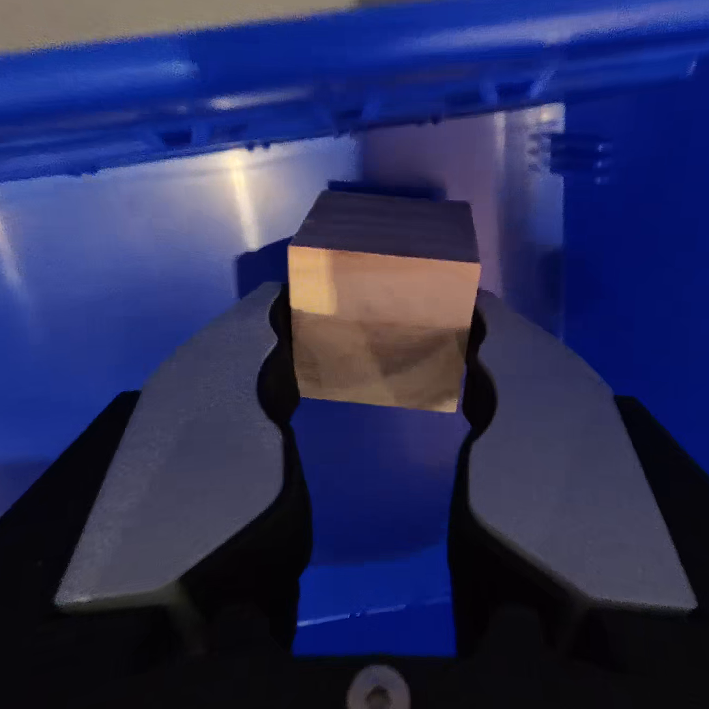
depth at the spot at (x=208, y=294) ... 159 millimetres
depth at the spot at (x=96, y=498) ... 75 millimetres
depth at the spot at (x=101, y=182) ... 145 millimetres
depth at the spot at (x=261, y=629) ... 59 millimetres
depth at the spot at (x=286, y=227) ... 152 millimetres
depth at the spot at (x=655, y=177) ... 107 millimetres
